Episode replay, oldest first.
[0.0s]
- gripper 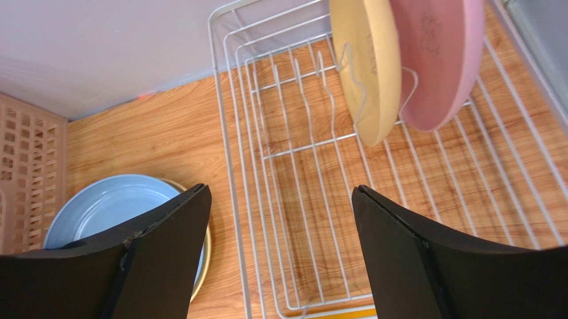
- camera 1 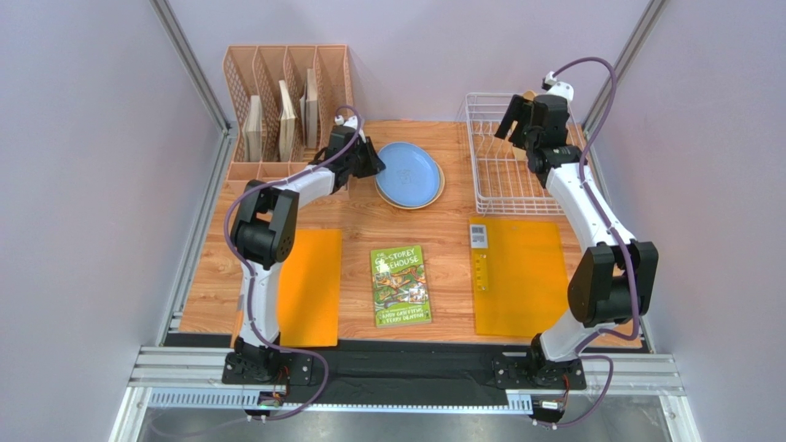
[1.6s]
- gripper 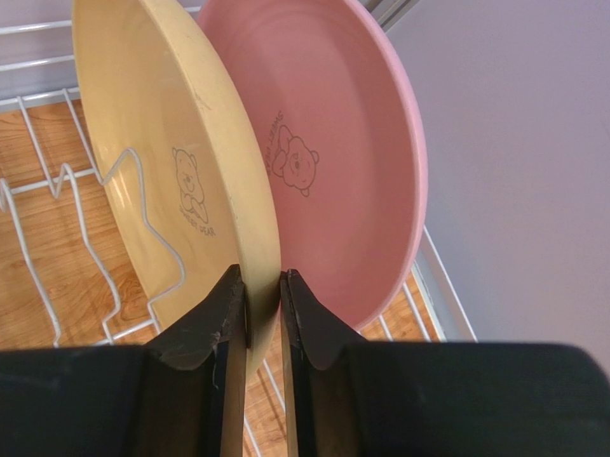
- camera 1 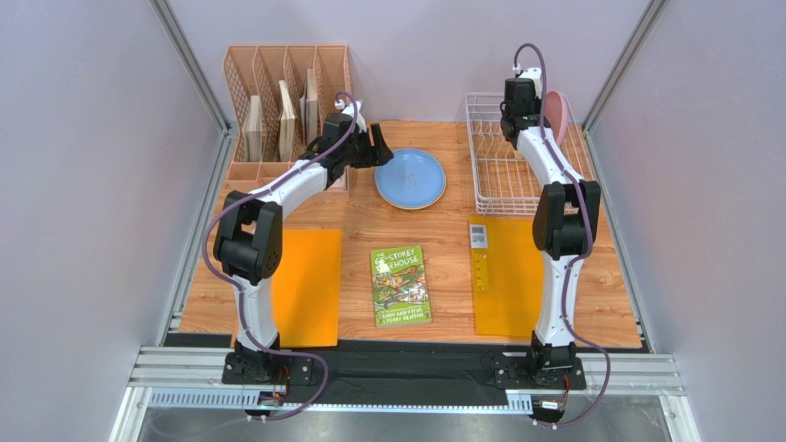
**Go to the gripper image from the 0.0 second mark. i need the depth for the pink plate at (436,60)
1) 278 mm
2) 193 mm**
1) 278 mm

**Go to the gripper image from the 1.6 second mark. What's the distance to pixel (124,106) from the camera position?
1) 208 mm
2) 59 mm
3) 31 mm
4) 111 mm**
1) 208 mm

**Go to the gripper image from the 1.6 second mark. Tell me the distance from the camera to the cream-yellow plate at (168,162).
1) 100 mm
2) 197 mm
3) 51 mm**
2) 197 mm

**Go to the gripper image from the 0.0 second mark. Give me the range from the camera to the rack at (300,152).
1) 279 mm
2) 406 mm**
2) 406 mm

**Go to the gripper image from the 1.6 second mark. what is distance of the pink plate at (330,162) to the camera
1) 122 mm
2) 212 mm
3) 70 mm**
2) 212 mm

